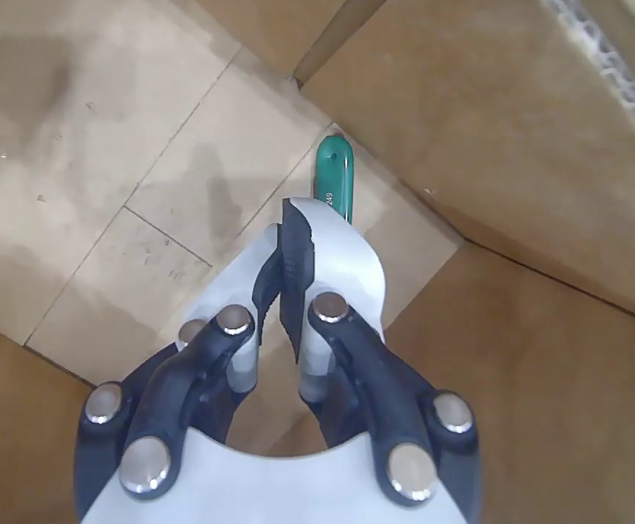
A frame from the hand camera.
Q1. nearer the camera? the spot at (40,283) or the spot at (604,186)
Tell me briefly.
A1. Pretty sure it's the spot at (604,186).

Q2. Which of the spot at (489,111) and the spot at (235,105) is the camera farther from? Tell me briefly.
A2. I think the spot at (235,105).

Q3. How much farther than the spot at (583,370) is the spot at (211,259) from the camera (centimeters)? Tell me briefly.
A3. Close to 6.8 cm.

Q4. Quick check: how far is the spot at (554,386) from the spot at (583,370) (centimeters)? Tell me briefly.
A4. roughly 1.2 cm

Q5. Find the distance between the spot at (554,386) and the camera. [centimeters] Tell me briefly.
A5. Somewhere near 14.4 cm.

